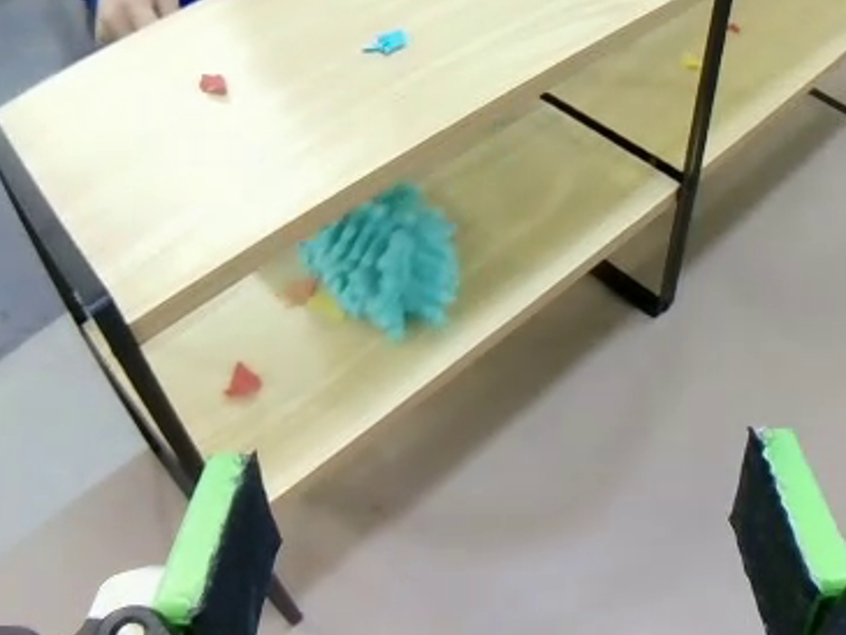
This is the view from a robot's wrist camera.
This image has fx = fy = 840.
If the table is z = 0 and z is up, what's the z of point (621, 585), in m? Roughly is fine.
0.00

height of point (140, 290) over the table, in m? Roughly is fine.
0.34

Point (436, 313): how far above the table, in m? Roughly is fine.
0.17

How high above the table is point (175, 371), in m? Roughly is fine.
0.16

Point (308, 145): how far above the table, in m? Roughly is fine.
0.34

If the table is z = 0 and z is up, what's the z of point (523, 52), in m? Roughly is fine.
0.34

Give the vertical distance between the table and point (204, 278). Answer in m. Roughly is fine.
0.34

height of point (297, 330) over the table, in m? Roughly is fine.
0.16

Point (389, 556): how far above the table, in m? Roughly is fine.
0.00

